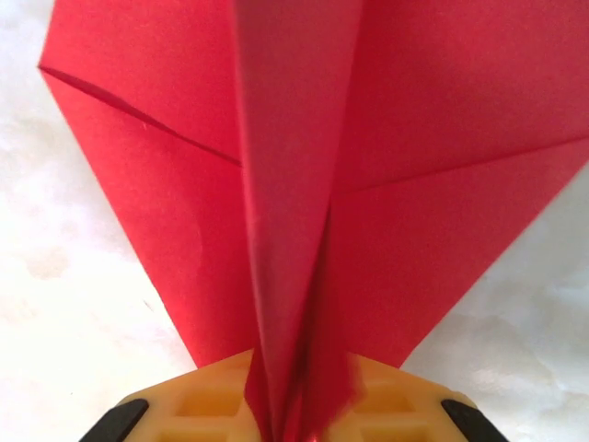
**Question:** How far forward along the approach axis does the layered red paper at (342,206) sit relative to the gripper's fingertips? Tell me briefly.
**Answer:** Approx. 2.6 centimetres.

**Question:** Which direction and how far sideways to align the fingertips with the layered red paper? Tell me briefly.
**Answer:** Just about 1.3 centimetres to the right.

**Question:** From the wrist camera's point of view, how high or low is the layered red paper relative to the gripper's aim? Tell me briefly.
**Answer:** About 3.2 centimetres up.

